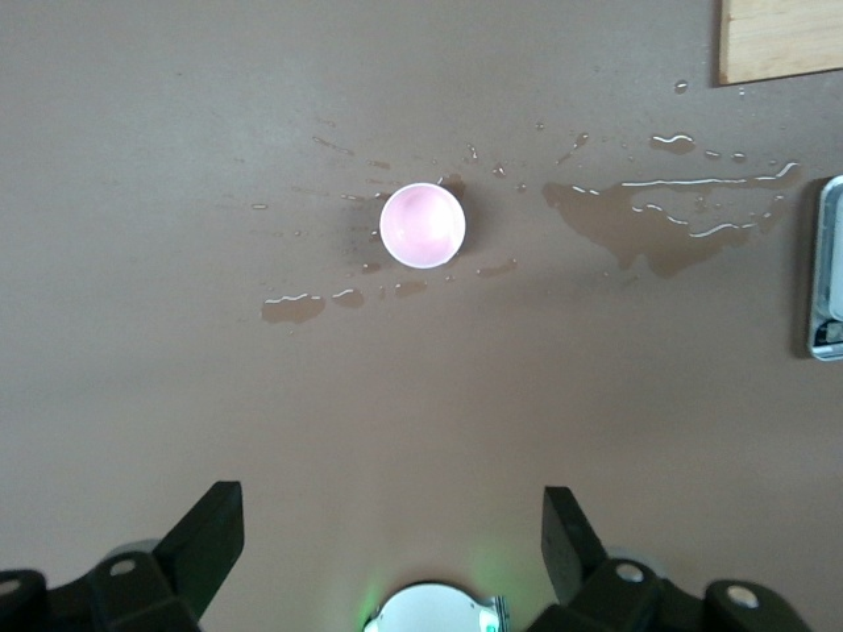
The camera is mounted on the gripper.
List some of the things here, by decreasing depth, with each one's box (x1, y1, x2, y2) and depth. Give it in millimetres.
- pink cup: [379, 183, 465, 269], 504 mm
- wooden board: [719, 0, 843, 84], 480 mm

